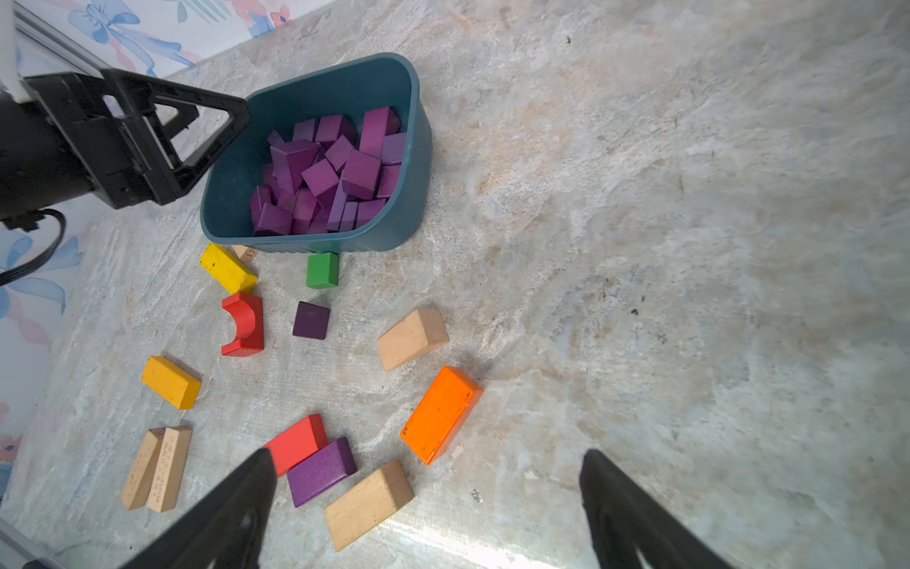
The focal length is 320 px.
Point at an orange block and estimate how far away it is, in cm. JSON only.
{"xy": [450, 399], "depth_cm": 24.4}
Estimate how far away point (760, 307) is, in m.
0.209
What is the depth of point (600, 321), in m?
0.242
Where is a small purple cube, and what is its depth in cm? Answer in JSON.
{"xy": [361, 169], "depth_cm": 29.8}
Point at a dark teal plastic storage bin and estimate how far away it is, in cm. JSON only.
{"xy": [374, 81], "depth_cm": 30.1}
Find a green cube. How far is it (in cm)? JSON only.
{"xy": [320, 263], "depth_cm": 33.8}
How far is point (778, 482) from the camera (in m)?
0.189
